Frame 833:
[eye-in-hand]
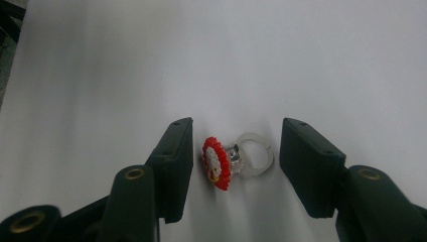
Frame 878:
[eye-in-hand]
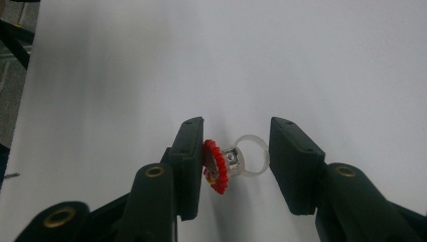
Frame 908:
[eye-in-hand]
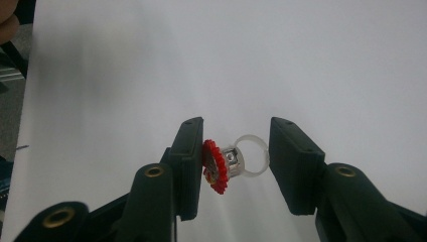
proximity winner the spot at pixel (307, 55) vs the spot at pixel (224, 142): the spot at pixel (224, 142)
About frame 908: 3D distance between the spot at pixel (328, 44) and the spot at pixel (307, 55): 3.5 cm
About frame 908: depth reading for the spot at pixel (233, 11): 26.5 cm
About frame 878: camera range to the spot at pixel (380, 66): 16.9 cm
